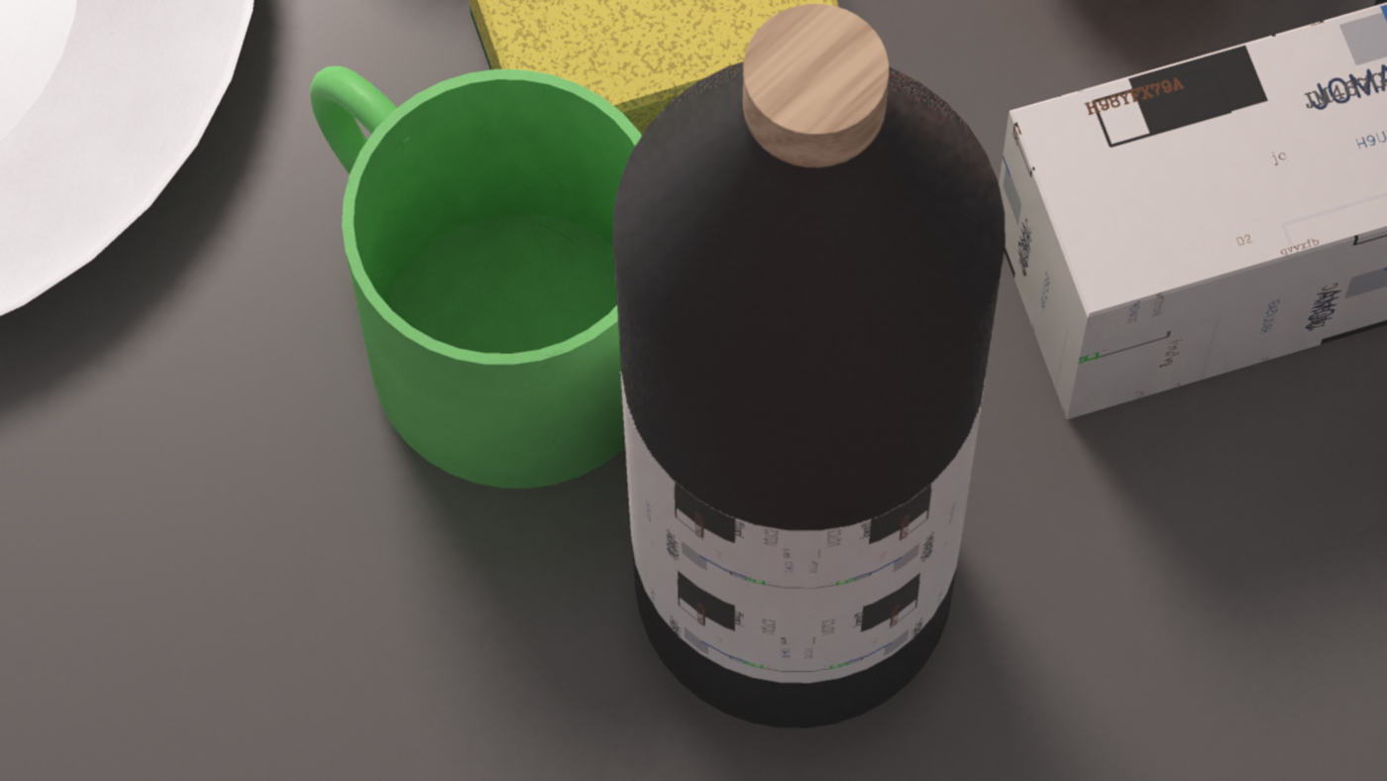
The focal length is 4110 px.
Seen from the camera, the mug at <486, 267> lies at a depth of 117 cm.
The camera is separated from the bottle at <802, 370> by 90 cm.
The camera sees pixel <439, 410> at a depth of 110 cm.
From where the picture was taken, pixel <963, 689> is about 112 cm away.
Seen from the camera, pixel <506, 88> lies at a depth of 110 cm.
